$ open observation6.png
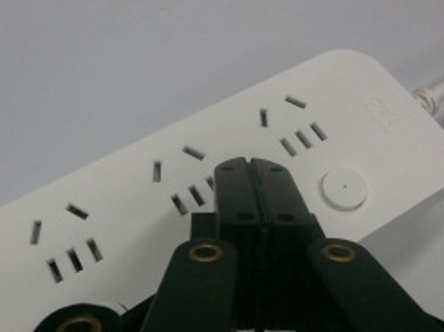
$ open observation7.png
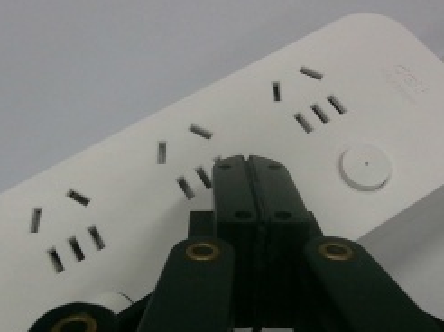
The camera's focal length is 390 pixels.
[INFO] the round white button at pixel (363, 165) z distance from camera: 11.7 centimeters
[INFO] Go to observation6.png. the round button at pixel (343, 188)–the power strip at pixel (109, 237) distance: 7.7 centimeters
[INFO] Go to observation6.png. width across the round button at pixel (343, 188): 1.5 centimeters
